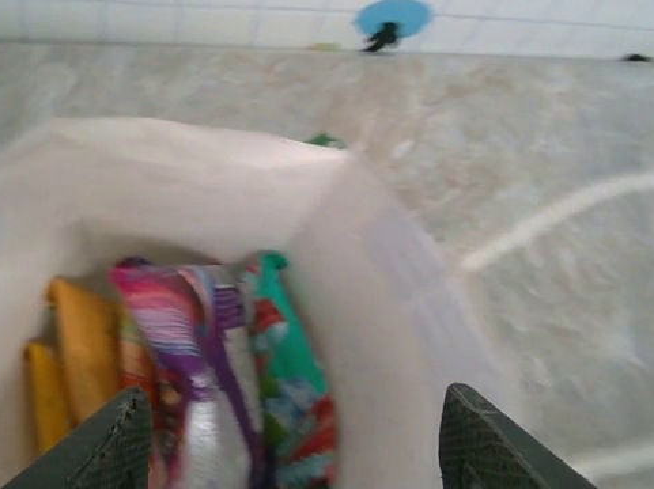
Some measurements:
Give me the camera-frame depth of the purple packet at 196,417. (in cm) 23cm
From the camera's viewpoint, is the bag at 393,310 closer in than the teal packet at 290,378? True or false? true
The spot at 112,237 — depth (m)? 0.28m
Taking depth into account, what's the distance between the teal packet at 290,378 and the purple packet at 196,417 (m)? 0.09m
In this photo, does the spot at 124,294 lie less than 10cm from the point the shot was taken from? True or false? false
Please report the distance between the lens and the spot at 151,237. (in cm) 29cm
